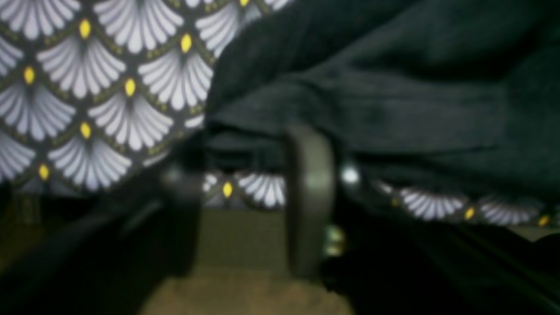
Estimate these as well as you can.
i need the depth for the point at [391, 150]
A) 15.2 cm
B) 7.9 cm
A
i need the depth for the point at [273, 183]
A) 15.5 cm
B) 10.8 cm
A
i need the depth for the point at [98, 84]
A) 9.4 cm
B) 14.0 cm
B
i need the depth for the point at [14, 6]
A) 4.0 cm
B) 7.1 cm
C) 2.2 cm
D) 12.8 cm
D
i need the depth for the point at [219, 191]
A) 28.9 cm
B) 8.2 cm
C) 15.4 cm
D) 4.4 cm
C
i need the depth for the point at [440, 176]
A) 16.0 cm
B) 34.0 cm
A
